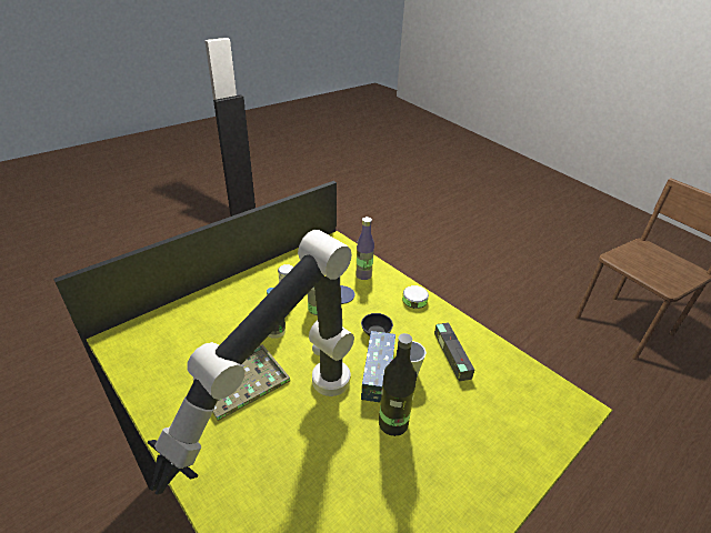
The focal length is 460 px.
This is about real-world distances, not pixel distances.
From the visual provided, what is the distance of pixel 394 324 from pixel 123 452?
1425 mm

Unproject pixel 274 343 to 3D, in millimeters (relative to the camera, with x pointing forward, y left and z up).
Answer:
(1359, 240, -230)

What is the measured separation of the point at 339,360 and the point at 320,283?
270mm

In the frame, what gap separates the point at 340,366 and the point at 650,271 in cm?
207.9

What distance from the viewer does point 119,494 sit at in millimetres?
1860

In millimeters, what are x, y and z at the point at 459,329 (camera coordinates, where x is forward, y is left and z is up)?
(1437, -327, -198)

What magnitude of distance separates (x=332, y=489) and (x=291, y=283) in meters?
0.473

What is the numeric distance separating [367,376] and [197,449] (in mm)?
454

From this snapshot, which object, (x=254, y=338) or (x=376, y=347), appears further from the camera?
(x=376, y=347)

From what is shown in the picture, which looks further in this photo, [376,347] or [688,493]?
[688,493]

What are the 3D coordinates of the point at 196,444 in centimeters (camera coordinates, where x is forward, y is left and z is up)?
(90.1, 31.5, -35.2)

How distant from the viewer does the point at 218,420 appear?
1139mm

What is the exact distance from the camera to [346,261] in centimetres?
97.5

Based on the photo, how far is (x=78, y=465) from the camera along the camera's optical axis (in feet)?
6.404

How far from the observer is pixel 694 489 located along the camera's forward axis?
1.966 meters

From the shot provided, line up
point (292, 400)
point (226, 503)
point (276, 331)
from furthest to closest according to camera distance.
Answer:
point (276, 331)
point (292, 400)
point (226, 503)

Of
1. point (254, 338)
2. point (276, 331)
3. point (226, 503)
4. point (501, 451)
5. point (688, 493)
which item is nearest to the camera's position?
point (254, 338)

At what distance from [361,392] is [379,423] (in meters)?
0.091

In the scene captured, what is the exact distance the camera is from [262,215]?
1604 mm

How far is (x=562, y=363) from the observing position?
251.9 cm

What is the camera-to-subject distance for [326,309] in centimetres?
104.5

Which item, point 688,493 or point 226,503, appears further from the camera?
point 688,493

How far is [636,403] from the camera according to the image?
7.608 feet
